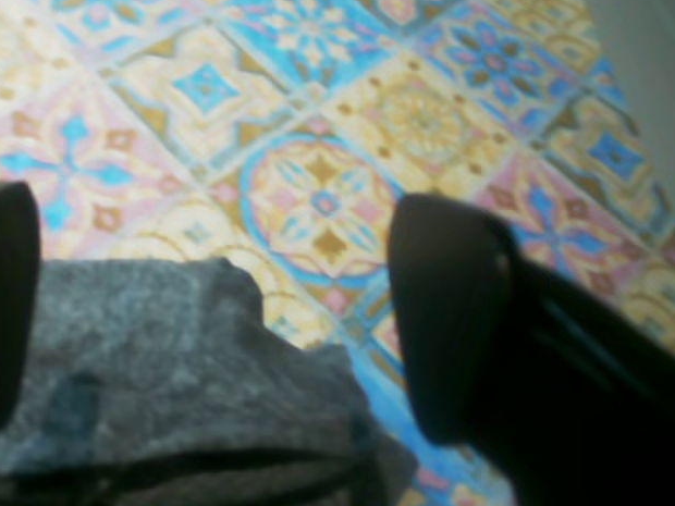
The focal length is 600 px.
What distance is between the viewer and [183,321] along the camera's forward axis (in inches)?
7.85

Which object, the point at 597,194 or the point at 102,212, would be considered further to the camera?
the point at 597,194

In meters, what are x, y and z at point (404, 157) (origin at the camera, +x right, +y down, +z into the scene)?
(0.032, -0.050, 0.329)

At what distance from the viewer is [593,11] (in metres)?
0.47

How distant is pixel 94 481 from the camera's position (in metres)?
0.15

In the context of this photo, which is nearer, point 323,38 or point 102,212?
point 102,212

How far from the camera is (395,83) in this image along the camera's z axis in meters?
0.36

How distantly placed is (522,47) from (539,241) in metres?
0.15

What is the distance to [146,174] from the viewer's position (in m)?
0.26

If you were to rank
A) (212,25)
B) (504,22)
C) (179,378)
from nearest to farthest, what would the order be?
(179,378)
(212,25)
(504,22)

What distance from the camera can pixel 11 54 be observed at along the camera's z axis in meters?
0.26

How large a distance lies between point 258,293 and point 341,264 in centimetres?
6.4

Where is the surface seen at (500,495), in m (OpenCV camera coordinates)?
(0.062, 0.096, 0.255)

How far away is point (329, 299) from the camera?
26.8 centimetres

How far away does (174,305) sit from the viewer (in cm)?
20.4

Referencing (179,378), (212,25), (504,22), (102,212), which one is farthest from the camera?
(504,22)

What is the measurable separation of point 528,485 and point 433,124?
29.0 centimetres

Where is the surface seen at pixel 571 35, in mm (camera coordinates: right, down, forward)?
(152, -147, 448)

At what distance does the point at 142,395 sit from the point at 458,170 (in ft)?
0.74

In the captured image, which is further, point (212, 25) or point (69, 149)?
point (212, 25)

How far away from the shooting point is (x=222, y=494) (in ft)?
0.56

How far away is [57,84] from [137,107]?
4.0cm

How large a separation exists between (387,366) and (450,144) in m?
0.14
